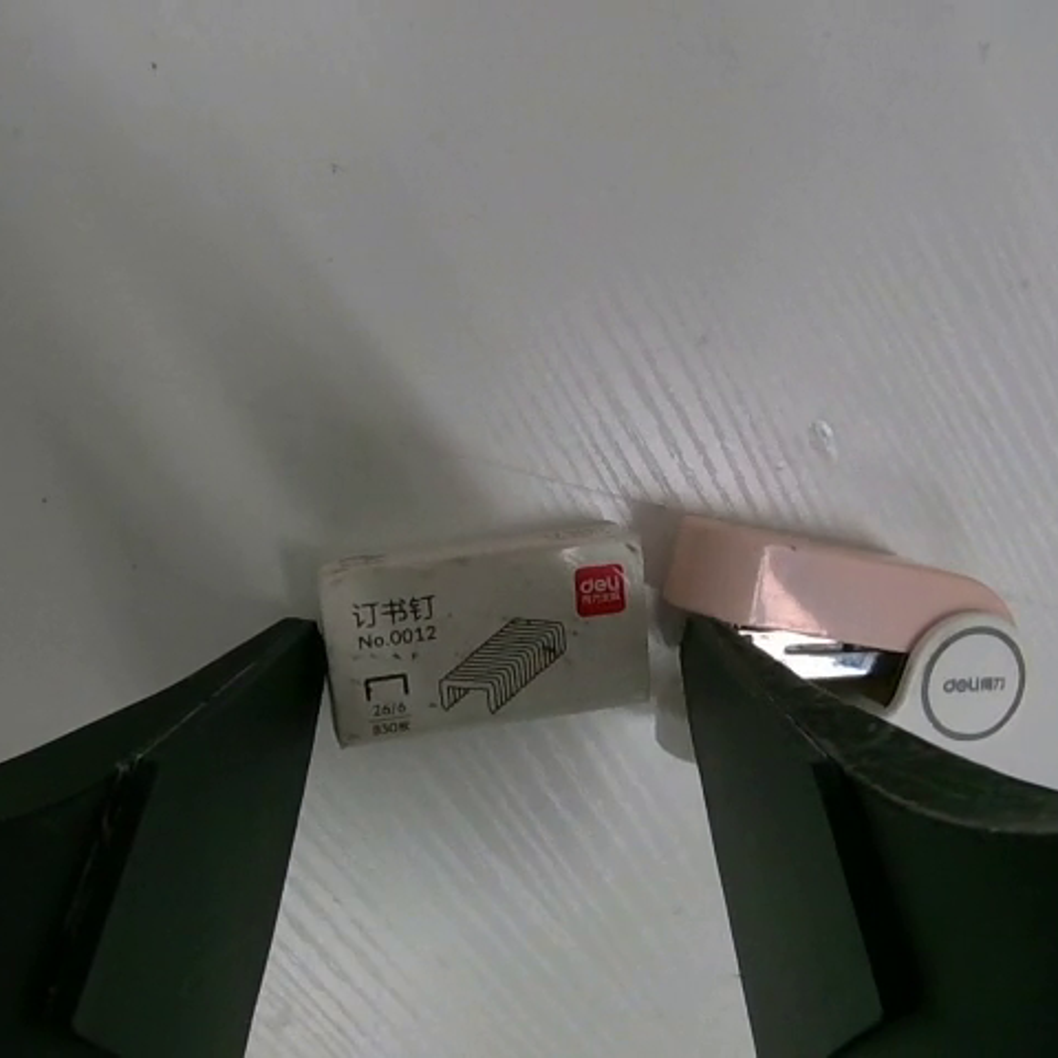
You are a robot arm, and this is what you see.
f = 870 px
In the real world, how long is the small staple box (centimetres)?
5.4
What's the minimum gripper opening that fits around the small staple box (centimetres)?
3.1
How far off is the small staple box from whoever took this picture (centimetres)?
14.3
